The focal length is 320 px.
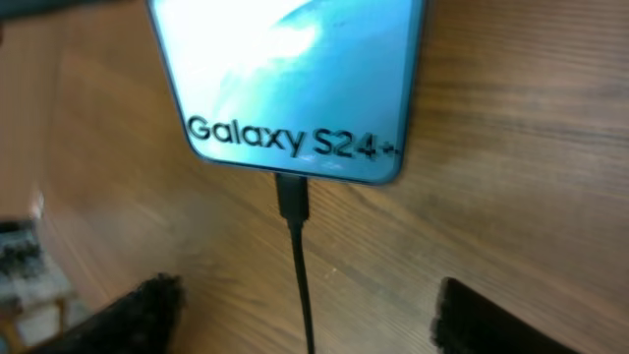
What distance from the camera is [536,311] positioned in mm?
210

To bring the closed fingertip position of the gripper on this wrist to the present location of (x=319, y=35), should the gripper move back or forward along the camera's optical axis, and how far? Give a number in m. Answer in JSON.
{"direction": "back", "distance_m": 0.017}

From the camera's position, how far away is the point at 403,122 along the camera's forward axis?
3.32 inches

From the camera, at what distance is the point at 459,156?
0.771ft

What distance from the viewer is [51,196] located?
0.666 metres

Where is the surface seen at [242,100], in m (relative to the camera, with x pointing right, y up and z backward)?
(-0.020, 0.022, -0.093)

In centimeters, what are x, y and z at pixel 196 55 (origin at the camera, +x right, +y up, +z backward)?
(-3.3, 3.4, -9.0)

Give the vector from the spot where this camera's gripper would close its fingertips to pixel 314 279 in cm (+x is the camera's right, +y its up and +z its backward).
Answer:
(0.3, -6.5, -21.2)

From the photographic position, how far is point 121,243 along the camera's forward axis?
0.506m

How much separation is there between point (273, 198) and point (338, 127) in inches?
9.88

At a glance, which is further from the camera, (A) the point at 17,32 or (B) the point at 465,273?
(A) the point at 17,32

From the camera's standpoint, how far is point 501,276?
0.221 m

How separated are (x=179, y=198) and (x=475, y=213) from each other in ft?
1.151

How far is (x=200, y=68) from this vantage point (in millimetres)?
91

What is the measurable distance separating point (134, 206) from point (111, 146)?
0.381ft

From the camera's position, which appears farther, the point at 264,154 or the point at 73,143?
the point at 73,143

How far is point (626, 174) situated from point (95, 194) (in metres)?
0.672

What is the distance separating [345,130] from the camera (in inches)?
3.52

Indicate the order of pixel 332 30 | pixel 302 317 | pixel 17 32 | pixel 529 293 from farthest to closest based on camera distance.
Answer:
pixel 17 32
pixel 302 317
pixel 529 293
pixel 332 30

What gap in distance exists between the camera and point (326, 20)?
75 mm

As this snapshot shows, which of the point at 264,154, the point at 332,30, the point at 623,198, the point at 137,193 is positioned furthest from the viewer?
the point at 137,193

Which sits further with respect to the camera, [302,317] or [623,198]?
[302,317]

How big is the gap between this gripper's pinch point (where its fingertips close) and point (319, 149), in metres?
0.043

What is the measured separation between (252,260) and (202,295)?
0.102m

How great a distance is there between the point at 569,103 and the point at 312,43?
0.203m

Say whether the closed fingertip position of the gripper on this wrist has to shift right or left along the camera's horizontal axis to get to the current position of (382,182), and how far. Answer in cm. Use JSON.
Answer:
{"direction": "right", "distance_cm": 2.2}

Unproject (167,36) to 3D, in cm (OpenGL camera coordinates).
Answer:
(-4.0, 3.9, -8.9)
